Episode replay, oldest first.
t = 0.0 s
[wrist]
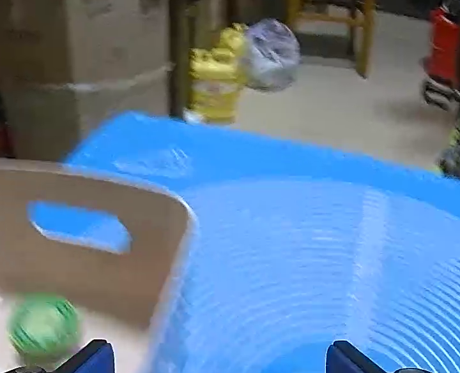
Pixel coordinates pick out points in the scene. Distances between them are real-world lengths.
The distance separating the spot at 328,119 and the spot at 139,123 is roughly 1.104 m.
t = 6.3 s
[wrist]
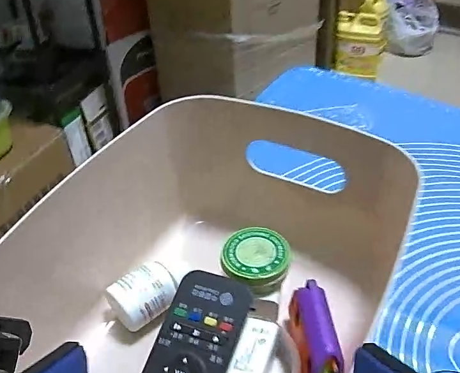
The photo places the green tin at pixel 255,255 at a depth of 0.322 m.
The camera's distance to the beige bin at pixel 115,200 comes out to 0.331 m.
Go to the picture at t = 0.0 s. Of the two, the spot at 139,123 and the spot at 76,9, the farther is the spot at 76,9.
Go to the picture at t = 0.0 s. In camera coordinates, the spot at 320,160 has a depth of 0.543 m.
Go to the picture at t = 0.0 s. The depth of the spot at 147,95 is 1.183 m.
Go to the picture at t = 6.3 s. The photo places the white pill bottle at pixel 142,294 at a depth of 0.323 m.
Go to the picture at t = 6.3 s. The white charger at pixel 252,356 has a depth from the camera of 0.273 m.
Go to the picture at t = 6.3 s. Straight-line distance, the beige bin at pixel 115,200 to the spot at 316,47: 1.140 m.
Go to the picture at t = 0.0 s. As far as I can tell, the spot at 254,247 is 0.422 m from the camera.
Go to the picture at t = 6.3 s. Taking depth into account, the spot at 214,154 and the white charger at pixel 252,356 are 0.166 m apart.
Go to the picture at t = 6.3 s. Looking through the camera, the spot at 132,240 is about 0.359 m away.
